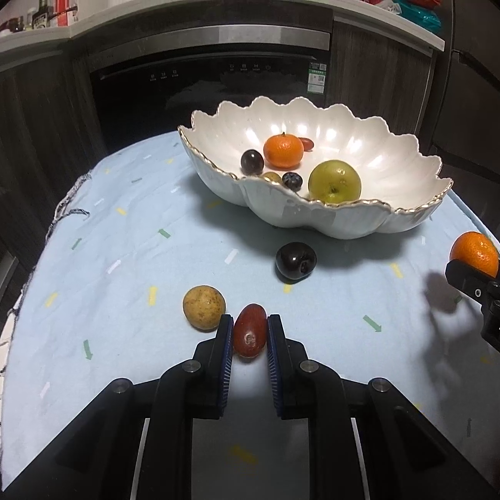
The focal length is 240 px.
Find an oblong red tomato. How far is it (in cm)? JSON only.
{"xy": [251, 323], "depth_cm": 11.8}
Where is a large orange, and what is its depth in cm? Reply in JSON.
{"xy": [283, 150], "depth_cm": 23.5}
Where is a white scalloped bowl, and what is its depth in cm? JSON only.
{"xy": [402, 190], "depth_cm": 21.3}
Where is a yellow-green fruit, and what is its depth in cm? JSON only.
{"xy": [334, 181], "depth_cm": 17.5}
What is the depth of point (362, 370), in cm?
11.9
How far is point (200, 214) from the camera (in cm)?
20.9
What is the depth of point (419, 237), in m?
0.193
